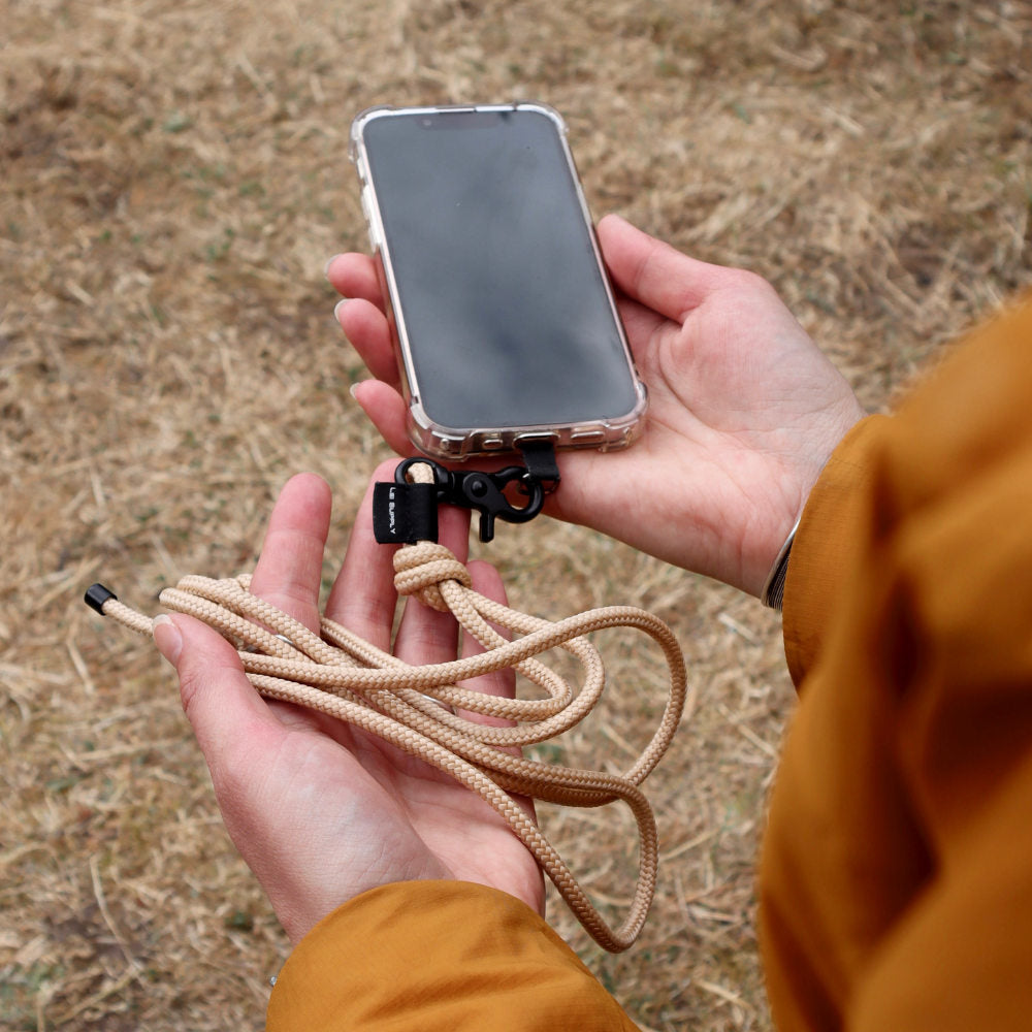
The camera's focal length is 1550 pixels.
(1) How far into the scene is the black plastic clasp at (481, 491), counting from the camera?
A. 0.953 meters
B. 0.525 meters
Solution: B
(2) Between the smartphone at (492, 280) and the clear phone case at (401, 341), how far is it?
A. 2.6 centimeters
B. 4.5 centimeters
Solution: B
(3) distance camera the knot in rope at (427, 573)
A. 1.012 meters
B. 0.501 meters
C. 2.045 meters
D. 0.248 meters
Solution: B
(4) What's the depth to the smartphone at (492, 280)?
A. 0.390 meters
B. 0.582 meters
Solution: B
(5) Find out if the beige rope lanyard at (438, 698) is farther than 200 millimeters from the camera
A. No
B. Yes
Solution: B
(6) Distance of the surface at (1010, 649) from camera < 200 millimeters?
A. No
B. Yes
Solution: A
